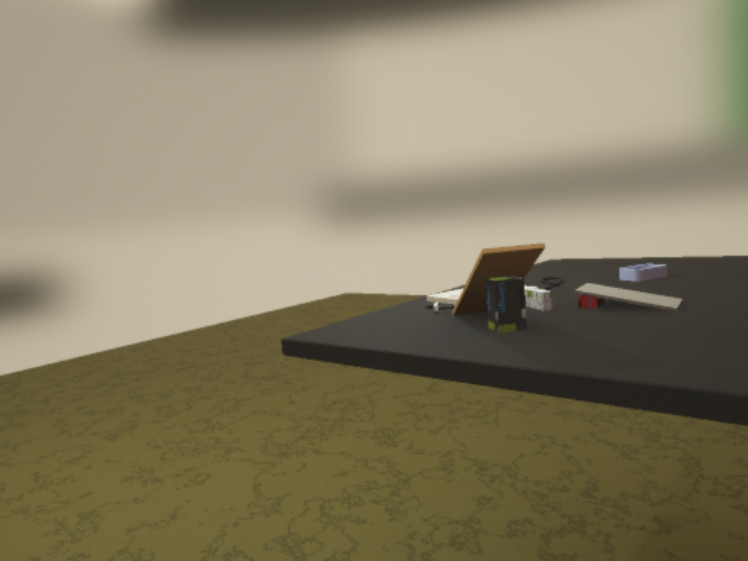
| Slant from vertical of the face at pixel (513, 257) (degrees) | 56 |
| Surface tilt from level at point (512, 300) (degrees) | 90 |
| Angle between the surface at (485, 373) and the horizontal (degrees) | 90 |
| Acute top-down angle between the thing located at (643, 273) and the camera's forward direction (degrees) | 66 |
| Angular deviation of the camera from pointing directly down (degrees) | 83 |
